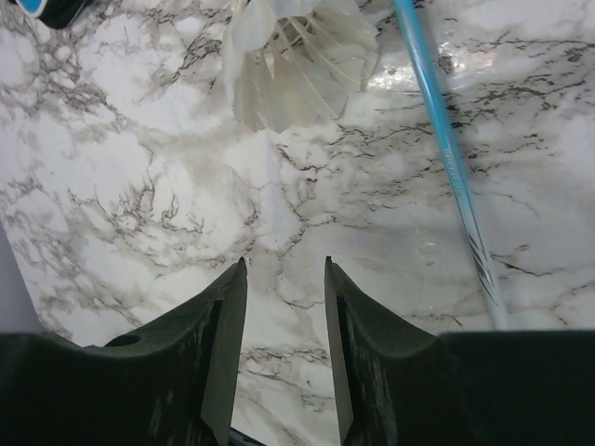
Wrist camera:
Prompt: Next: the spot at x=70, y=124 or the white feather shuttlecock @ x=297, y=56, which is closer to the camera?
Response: white feather shuttlecock @ x=297, y=56

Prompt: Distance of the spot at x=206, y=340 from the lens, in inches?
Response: 3.4

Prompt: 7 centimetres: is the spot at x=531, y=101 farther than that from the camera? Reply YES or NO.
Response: YES.

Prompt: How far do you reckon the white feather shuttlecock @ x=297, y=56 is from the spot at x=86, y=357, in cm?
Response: 17.0

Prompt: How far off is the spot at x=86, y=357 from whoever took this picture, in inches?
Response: 1.6

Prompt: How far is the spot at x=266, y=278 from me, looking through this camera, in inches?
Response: 9.5

